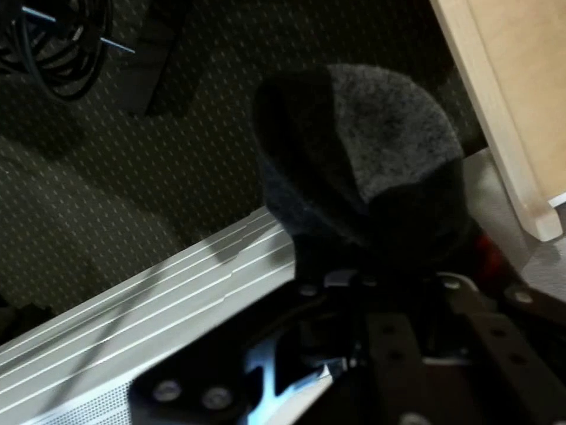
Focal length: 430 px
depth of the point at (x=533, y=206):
34.1 centimeters
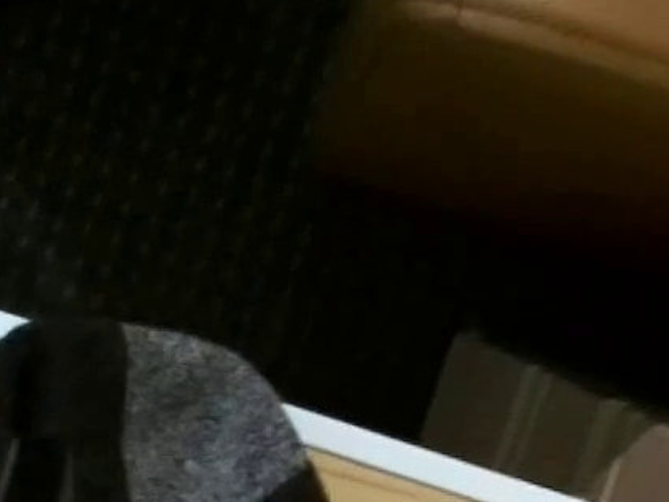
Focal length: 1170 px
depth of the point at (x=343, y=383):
101.9 centimeters
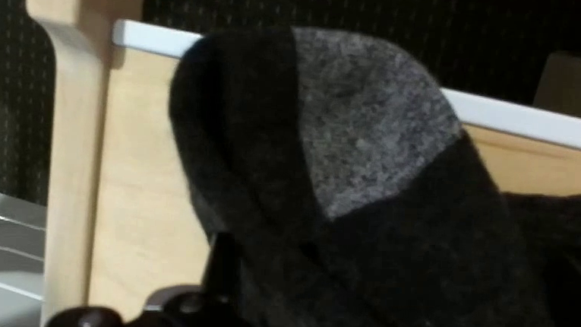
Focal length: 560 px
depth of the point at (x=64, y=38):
18.8 centimeters
